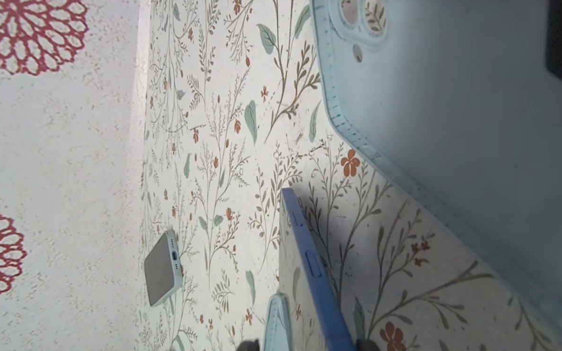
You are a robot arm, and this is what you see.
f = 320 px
Query: Camera-to-point x=132, y=79 range, in cm? Number only.
Result: 58.0
Query: Camera-to-point x=156, y=153 range, in cm? Number only.
Result: 50.5
Query: Camera-to-point x=364, y=79 range, in cm? Number only.
Result: 14.9
Query: Camera-to-point x=83, y=37 range, in cm? Number only.
Result: 52.5
Query: Camera-to-point x=228, y=115 range, in cm? Number only.
Result: 30.1
Query: Camera-to-point x=147, y=56 range, in cm? Number only.
Result: 55.7
Query: Can you tell how far point x=175, y=17 is from the camera, in cm? Number only.
Result: 41.3
Query: distance from point x=364, y=79 to point x=147, y=56, in cm? Number only.
Result: 50.6
